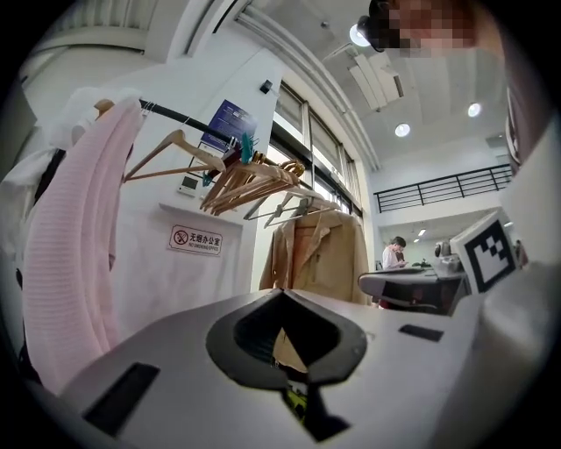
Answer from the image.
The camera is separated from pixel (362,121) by 357.8 centimeters.
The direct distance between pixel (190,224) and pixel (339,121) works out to 438.4 centimeters.
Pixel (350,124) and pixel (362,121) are 99.4 centimeters apart.
